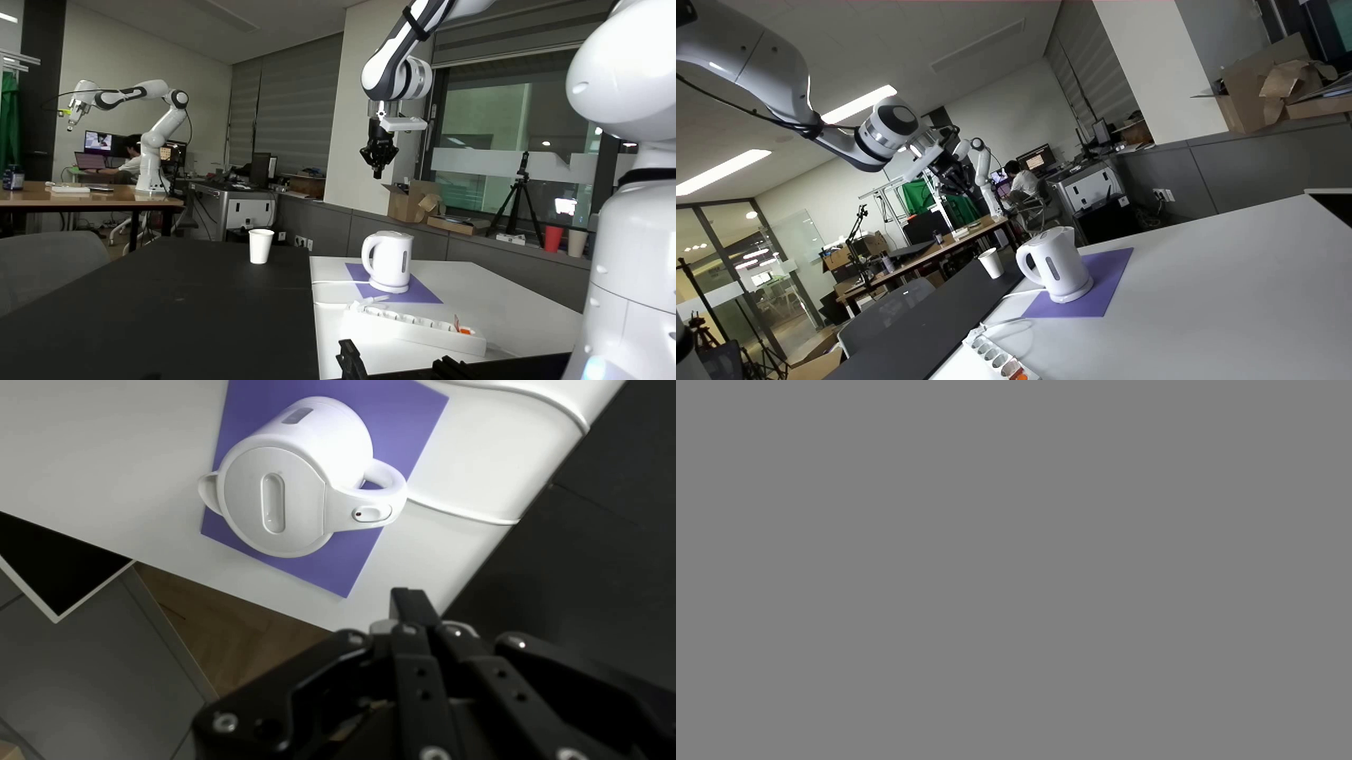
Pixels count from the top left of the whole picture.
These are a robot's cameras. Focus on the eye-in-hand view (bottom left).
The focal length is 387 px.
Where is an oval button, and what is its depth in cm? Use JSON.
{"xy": [371, 513], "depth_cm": 35.6}
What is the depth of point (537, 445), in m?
0.453
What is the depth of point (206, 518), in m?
0.606
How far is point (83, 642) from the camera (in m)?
1.432
